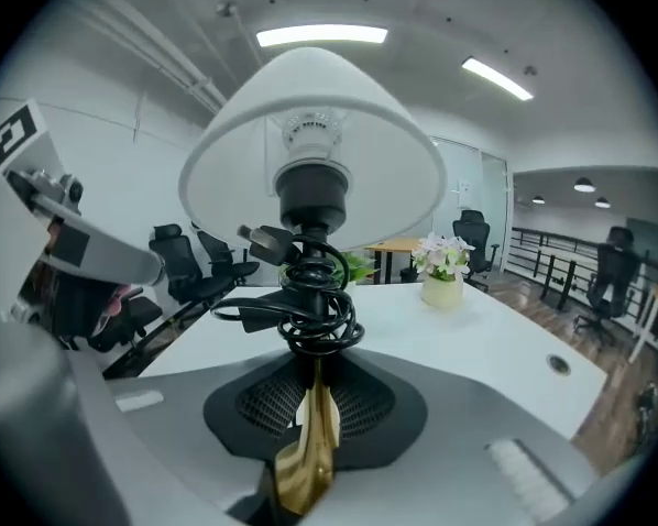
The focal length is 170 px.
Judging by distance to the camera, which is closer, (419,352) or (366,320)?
(419,352)

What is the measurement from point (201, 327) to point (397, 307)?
495 millimetres

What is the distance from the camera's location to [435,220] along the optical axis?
229.7cm

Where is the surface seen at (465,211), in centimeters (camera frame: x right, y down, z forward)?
(171.8, -65.0, 171.2)

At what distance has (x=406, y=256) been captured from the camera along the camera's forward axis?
229.5 cm

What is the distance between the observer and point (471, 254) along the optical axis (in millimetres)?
1747

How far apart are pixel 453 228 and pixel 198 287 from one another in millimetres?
3034

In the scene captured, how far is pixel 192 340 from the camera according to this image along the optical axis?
273mm

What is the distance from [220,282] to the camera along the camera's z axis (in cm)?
143.5

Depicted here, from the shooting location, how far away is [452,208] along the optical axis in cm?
224.8

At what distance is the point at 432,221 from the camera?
2304 millimetres

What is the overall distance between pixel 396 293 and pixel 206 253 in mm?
2411

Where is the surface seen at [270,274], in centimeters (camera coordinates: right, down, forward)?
(-85.6, 16.6, 232.5)

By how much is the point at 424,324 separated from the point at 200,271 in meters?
2.061

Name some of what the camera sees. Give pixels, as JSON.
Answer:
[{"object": "black cord", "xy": [316, 346]}, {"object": "gold stem", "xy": [314, 424]}]

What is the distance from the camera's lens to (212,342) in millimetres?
277

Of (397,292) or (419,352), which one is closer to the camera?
(419,352)

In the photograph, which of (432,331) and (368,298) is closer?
(432,331)
